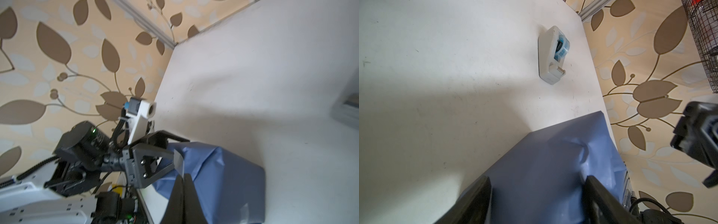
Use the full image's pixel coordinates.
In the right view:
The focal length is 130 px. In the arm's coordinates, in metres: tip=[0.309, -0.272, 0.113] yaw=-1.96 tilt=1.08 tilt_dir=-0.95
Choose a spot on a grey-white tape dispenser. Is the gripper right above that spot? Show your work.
Grey-white tape dispenser: pixel (553, 56)
Going straight down, the gripper lands at: (538, 182)
Gap right in the picture ≈ 0.103 m
Gap up in the picture ≈ 0.221 m
Picture right, in the arm's axes = (cos(yaw), sin(yaw)) = (cos(-1.96), sin(-1.96)) = (-0.379, -0.925)
Picture up, in the arm's axes = (-sin(yaw), cos(yaw)) = (0.925, -0.379)
Move = gap right × picture right + gap up × picture up = 0.103 × (-0.379, -0.925) + 0.221 × (0.925, -0.379) = (0.165, -0.179) m
Target = tip + move = (0.309, -0.272) + (0.165, -0.179) = (0.474, -0.451) m
Length of the move = √(0.165² + (-0.179)²) = 0.243 m
Lined up (within 0.02 m)? 0.243 ≥ 0.02, so no
